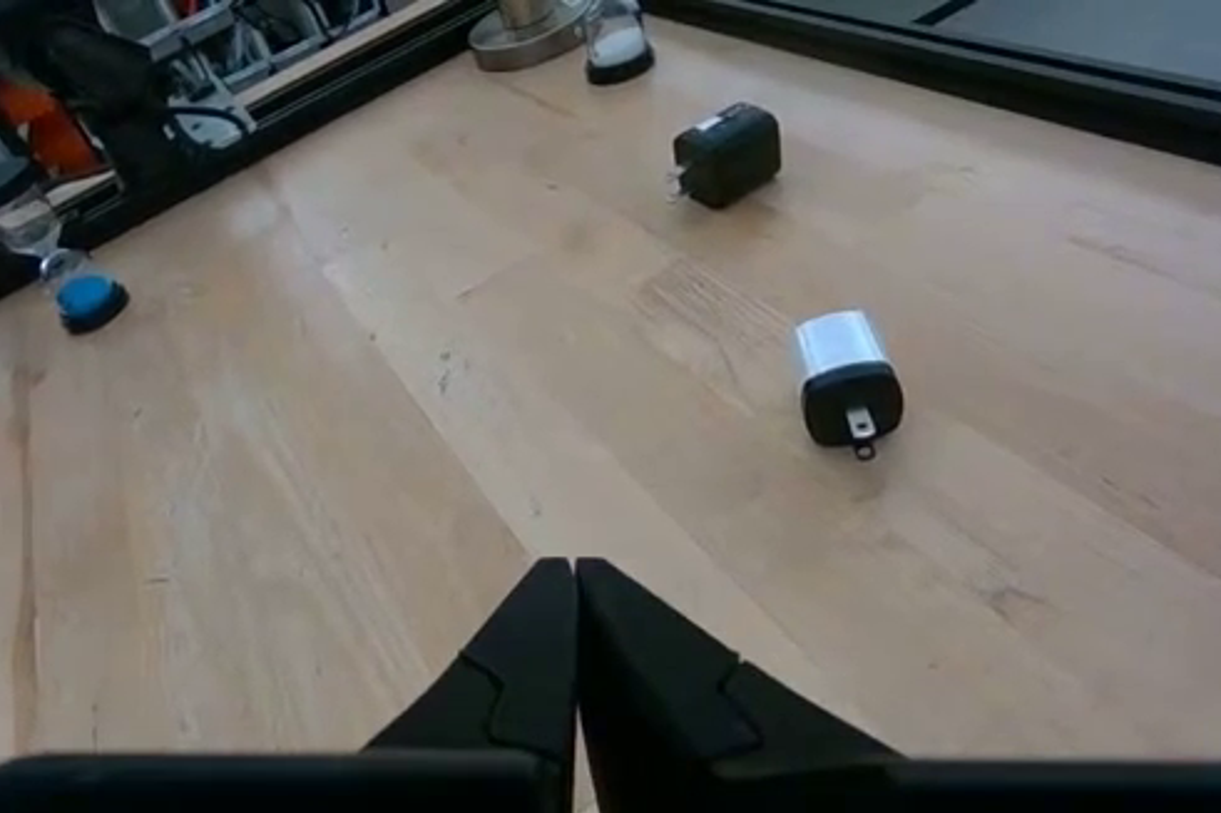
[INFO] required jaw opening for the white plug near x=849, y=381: 2.8 cm.
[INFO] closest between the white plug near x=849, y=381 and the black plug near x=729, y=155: The white plug.
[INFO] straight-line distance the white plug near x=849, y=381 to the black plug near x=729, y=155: 16.3 cm.
